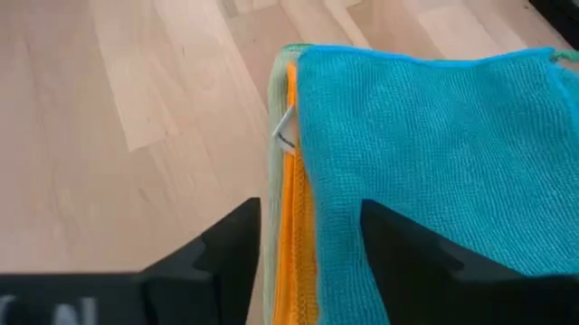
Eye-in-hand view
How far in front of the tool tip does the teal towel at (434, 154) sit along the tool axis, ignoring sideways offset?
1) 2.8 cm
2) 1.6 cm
1)
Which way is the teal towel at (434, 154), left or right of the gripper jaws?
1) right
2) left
1)
